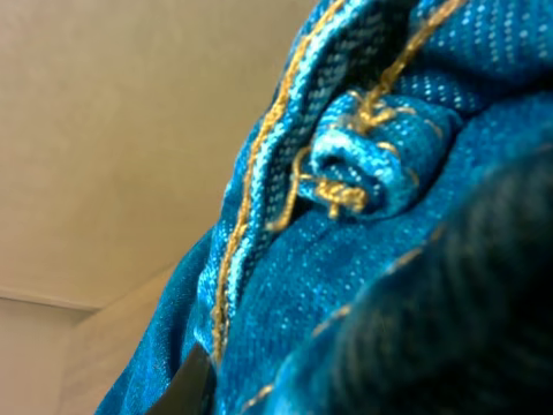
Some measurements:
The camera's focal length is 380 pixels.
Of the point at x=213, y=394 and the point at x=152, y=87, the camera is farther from the point at x=152, y=87.
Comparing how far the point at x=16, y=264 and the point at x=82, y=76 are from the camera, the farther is the point at x=16, y=264.
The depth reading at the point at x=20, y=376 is 707 mm.
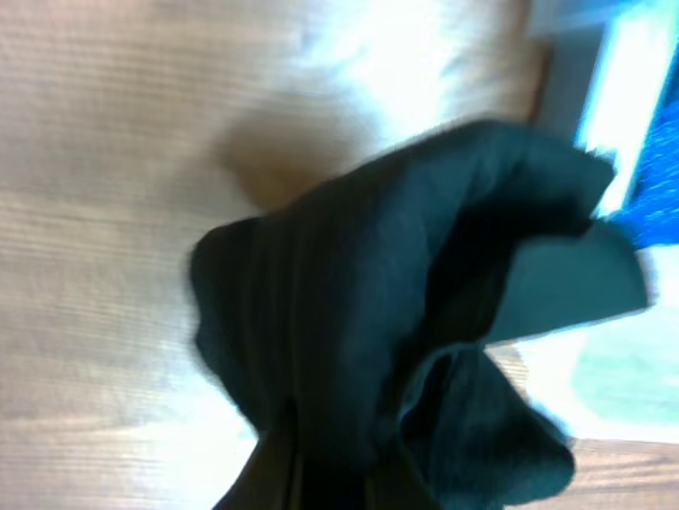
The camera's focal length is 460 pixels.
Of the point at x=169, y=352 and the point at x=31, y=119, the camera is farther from the point at x=169, y=352.
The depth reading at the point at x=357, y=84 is 282 mm.
